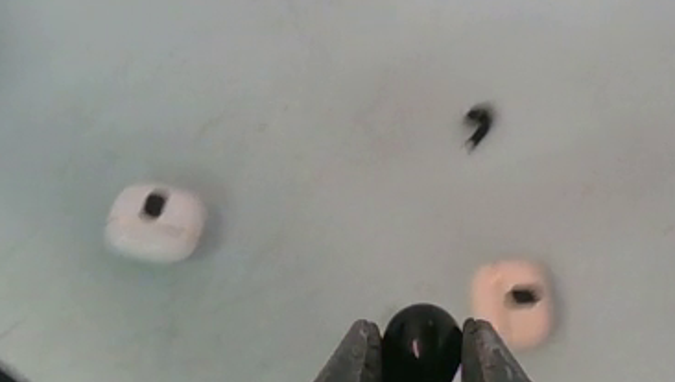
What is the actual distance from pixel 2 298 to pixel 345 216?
0.207 m

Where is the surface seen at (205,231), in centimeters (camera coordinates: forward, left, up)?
(50.4, 8.0, -2.6)

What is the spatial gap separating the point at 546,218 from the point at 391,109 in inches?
5.08

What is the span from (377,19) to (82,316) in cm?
28.7

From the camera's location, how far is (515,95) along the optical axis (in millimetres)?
556

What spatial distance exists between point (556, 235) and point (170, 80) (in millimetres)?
278

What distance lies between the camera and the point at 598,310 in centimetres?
48.0

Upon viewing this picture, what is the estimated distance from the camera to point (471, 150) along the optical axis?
21.05 inches

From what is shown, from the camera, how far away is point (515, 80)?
56.2cm

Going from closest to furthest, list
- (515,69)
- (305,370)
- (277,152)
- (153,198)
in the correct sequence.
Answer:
(305,370) < (153,198) < (277,152) < (515,69)

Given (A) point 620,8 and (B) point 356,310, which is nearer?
(B) point 356,310

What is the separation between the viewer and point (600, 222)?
51.0cm

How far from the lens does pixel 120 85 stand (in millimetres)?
555

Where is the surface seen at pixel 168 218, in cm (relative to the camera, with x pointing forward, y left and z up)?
(48.7, 9.9, -1.7)

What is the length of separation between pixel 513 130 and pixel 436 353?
43.2 centimetres

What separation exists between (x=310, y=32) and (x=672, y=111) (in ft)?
0.870

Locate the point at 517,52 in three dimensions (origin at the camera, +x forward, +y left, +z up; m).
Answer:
(0.574, -0.132, 0.100)

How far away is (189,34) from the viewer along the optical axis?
22.69 inches

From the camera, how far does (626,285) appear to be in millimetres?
489

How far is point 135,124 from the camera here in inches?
21.27

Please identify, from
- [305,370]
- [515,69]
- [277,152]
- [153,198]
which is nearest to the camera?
[305,370]

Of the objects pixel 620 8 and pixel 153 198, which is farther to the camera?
pixel 620 8
